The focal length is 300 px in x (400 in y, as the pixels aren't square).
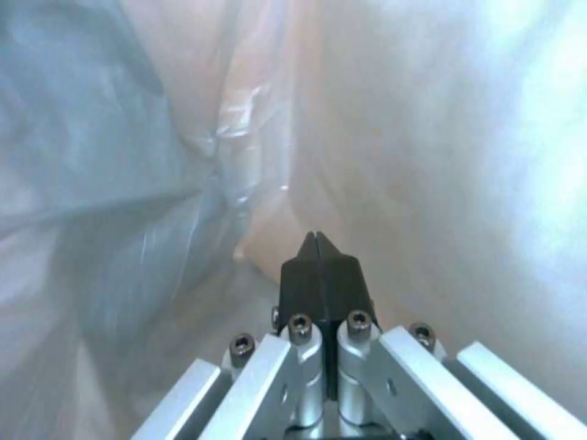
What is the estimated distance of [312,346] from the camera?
0.09m

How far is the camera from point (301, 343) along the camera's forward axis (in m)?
0.09

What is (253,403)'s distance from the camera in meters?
0.06

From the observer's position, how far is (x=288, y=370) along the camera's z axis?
7.8 centimetres

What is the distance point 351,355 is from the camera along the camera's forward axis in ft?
0.28

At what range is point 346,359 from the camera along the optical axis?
8.7 centimetres
